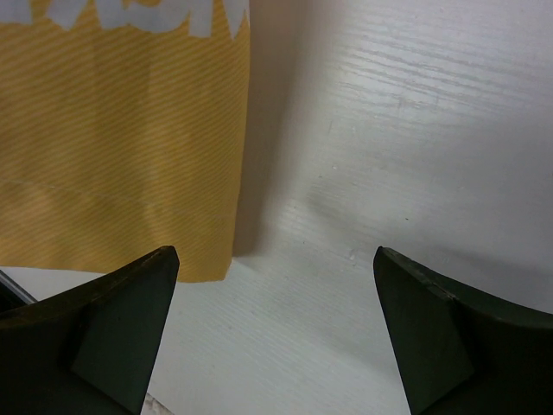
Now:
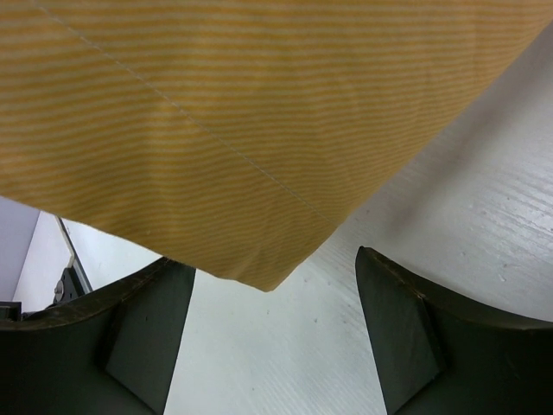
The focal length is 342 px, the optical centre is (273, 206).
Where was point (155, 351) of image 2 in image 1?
on the gripper
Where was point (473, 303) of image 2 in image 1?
on the gripper
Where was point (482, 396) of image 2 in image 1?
on the gripper
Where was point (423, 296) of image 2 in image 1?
on the gripper
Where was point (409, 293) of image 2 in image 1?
on the gripper
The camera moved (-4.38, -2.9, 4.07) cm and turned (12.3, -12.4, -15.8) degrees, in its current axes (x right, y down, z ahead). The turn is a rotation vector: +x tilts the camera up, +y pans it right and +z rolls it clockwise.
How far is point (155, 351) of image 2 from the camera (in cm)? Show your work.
Match in image 1: it moves with the camera, so can't triangulate
Estimated depth ~ 10.3 cm
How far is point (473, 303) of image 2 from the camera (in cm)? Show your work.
Match in image 1: it moves with the camera, so can't triangulate
Estimated depth ~ 8.3 cm
